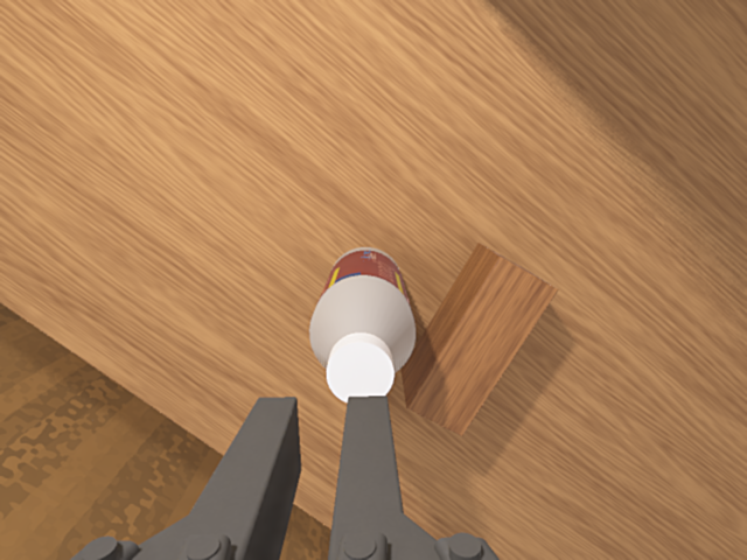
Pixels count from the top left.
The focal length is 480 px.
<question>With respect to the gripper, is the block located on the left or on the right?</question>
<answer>Right</answer>
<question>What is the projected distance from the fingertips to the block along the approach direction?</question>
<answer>0.201 m</answer>
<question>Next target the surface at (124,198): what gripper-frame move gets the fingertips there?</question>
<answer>Left: 0.184 m; up: 0.037 m; forward: 0.269 m</answer>
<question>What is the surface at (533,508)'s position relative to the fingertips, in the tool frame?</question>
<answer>Right: 0.155 m; down: 0.239 m; forward: 0.265 m</answer>
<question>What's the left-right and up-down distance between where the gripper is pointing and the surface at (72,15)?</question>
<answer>Left: 0.206 m; up: 0.167 m</answer>
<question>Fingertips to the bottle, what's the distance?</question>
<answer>0.117 m</answer>
